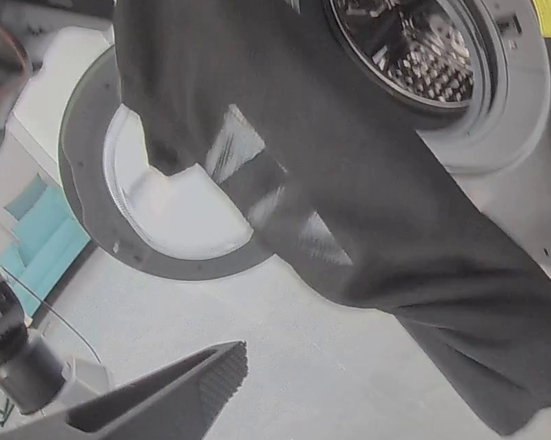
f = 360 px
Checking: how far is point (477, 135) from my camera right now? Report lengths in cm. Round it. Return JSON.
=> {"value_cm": 39}
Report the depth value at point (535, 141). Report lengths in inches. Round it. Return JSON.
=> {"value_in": 12}
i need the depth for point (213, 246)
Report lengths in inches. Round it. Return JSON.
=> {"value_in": 25}
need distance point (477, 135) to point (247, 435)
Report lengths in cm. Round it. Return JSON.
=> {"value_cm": 80}
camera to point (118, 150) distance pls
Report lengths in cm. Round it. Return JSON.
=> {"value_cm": 57}
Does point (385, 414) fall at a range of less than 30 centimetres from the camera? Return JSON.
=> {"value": false}
